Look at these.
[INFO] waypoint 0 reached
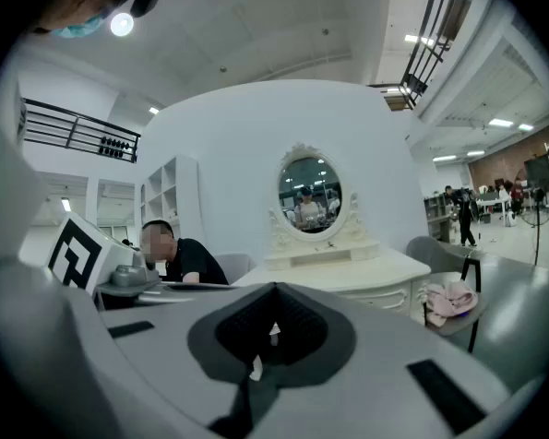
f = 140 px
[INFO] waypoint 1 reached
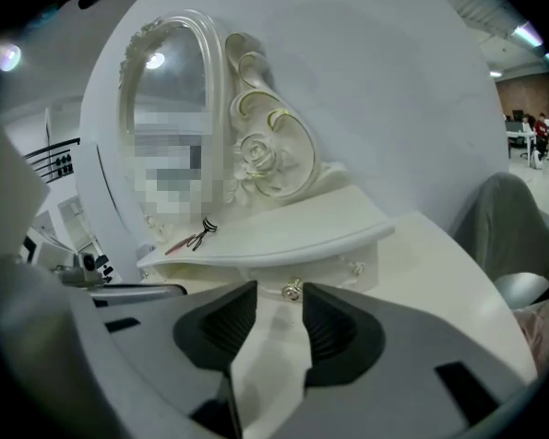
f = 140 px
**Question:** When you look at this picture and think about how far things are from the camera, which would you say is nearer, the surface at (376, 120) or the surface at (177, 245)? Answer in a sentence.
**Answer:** The nearer to the camera, of the surface at (376, 120) and the surface at (177, 245), is the surface at (376, 120).

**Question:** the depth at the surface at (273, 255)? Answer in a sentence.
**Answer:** In this image, the depth of the surface at (273, 255) is roughly 0.116 m.

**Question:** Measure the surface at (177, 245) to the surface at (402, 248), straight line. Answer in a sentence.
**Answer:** Between the surface at (177, 245) and the surface at (402, 248), the distance is 0.434 m.

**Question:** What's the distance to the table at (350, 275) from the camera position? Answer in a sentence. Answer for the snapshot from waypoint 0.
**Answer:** From the lens, the table at (350, 275) is about 0.587 m away.

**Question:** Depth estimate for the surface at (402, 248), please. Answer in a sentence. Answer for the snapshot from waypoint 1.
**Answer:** The surface at (402, 248) is at a depth of 0.152 m.

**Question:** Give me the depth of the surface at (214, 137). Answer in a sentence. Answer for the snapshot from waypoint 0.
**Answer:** The estimated depth of the surface at (214, 137) from the camera is 1.267 m.

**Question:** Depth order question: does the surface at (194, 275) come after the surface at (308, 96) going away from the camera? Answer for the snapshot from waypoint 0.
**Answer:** No

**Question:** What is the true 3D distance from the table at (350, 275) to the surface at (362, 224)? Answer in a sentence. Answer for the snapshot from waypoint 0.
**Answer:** The table at (350, 275) and the surface at (362, 224) are 0.386 m apart.

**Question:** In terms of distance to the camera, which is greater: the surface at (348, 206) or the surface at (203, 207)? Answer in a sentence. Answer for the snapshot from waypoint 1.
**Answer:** Depth comparison of the surface at (348, 206) and the surface at (203, 207): the farther is the surface at (203, 207).

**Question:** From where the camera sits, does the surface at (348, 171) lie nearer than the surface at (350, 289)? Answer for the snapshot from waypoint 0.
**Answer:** No

